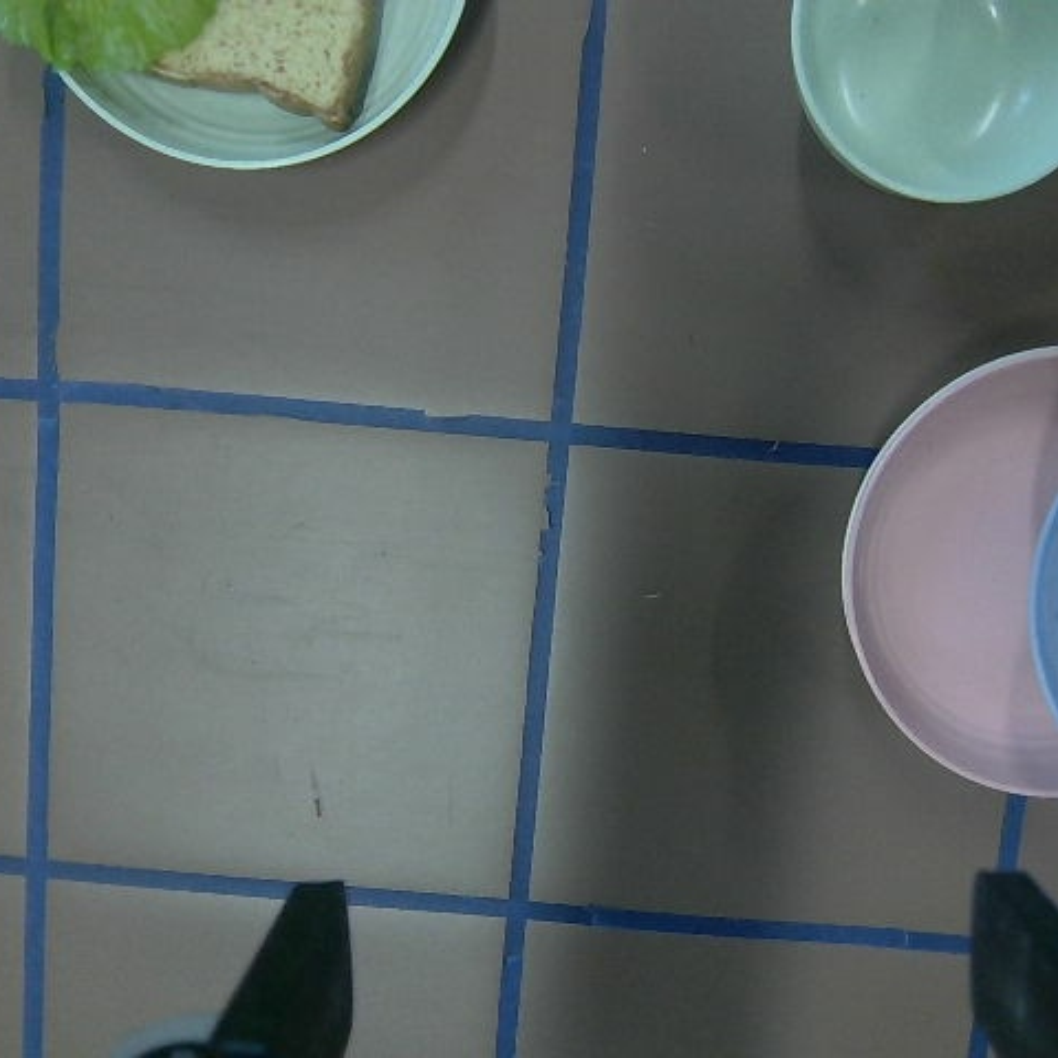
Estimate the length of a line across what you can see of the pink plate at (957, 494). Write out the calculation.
Real size ≈ 19.3 cm
Edges: (953, 770), (1029, 351)
Apparent size = √((1029 − 953)² + (770 − 351)²) = 426 px
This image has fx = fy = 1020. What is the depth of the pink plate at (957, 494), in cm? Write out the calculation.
Depth = focal length × real size ÷ apparent size = 1020 × 19.3 ÷ 426 = 46.2 cm
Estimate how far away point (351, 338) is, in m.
0.481
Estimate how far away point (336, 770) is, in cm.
50.7
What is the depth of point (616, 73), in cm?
46.6
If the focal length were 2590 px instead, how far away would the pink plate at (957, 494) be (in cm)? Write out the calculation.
Depth = focal length × real size ÷ apparent size = 2590 × 19.3 ÷ 426 = 117.3 cm
